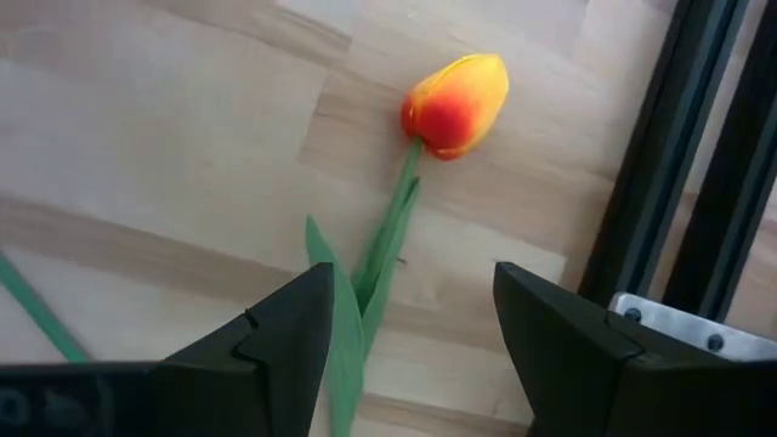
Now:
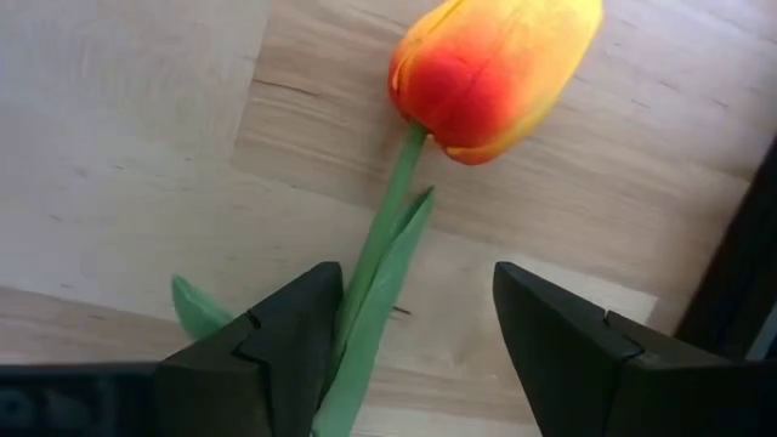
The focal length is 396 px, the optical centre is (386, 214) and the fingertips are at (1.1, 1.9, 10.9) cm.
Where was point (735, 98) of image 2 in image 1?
[595, 130]
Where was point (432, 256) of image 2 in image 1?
[420, 224]
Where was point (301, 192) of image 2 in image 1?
[340, 179]
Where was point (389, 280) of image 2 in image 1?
[395, 242]
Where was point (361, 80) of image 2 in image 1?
[374, 114]
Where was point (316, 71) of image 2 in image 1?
[350, 108]
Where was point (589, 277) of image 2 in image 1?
[519, 242]
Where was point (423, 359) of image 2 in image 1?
[415, 297]
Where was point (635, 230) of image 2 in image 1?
[548, 211]
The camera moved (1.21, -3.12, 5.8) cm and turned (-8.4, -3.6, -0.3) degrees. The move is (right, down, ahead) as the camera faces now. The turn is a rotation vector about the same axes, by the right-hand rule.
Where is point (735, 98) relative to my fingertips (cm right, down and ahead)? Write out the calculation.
In image 1: (595, 130)
Lens distortion: small
Without the rotation = (595, 130) rotated by (8.4, 3.6, 0.3) degrees = (639, 64)
Disparity in x = 639 - 735 = -96 px
Pixels from centre = 639 - 386 = 253 px
Depth = (focal length * move right - pixels from centre * move ahead) / disparity = (396 * 1.21 - 253 * 5.8) / (-96) = (479.16 - 1467.4) / (-96) = -988.24 / (-96) = 10.3 cm
Right of the camera = (x - centre x) * depth / focal length = (735 - 386) * 10.3 / 396 = 9.1 cm
Down from the camera = (y - centre y) * depth / focal length = (98 - 214) * 10.3 / 396 = -3.0 cm
From the fingertips = (right, down, depth) - fingertips = (9.1, -3.0, 10.3) - (1.1, 1.9, 10.9) = (8.0, -4.9, -0.6) cm
If I closed now, would that point be between the fingertips? no
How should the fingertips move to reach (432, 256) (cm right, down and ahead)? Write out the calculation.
In image 1: (420, 224)
Lens distortion: small
Without the rotation = (420, 224) rotated by (8.4, 3.6, 0.3) degrees = (446, 166)
Disparity in y = 166 - 256 = -90 px
Pixels from centre = 166 - 214 = -48 px
Depth = (focal length * move down - pixels from centre * move ahead) / disparity = (396 * (-3.12) - (-48) * 5.8) / (-90) = (-1235.52 - (-278.4)) / (-90) = -957.12 / (-90) = 10.6 cm
Right of the camera = (x - centre x) * depth / focal length = (432 - 386) * 10.6 / 396 = 1.2 cm
Down from the camera = (y - centre y) * depth / focal length = (256 - 214) * 10.6 / 396 = 1.1 cm
From the fingertips = (right, down, depth) - fingertips = (1.2, 1.1, 10.6) - (1.1, 1.9, 10.9) = (0.1, -0.8, -0.3) cm
If I closed now, would that point be between the fingertips? yes
